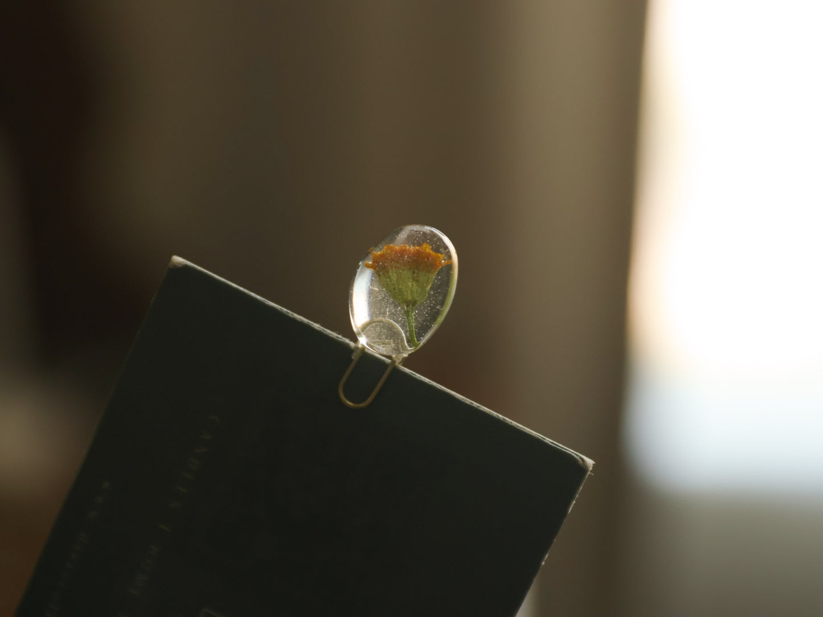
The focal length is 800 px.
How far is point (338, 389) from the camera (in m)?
0.176
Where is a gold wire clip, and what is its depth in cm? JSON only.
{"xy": [376, 387], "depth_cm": 17.5}
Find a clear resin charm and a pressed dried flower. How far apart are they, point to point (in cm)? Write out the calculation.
Clear resin charm: pixel (403, 290), depth ≈ 18.5 cm
Pressed dried flower: pixel (407, 275), depth ≈ 18.4 cm
Difference in the image plane ≈ 0.4 cm
Depth difference = 18.5 − 18.4 = 0.1 cm
Distance = √(difference in the image plane² + depth difference²) = √(0.4² + 0.1²) = 0.4 cm
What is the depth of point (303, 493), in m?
0.176
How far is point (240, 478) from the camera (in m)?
0.176
